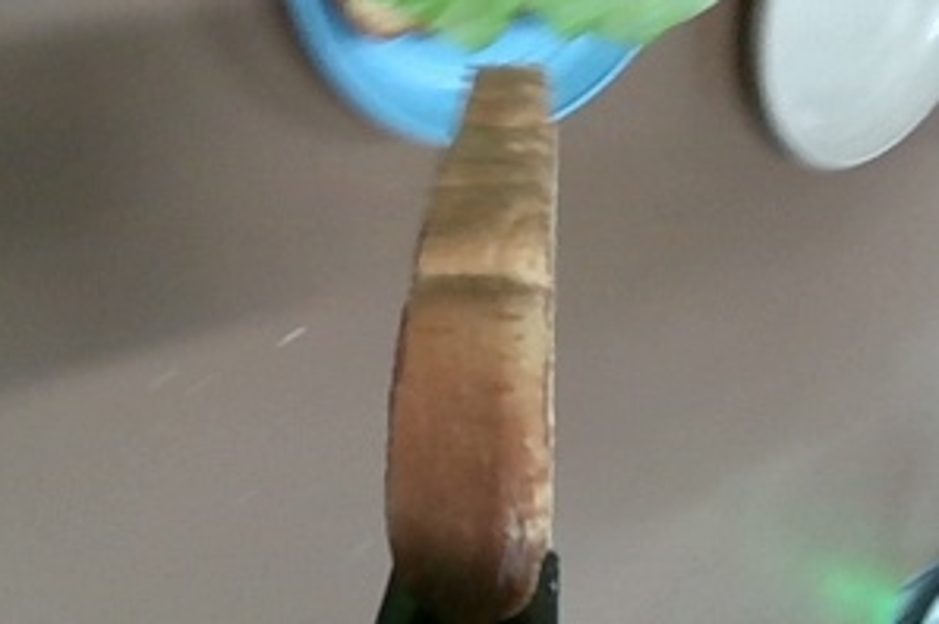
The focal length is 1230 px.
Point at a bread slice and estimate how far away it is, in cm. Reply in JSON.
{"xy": [471, 373], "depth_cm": 14.3}
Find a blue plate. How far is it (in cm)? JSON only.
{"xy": [408, 83], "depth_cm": 47.1}
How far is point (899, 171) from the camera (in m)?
0.760
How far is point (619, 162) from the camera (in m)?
0.585
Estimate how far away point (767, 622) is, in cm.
85.5
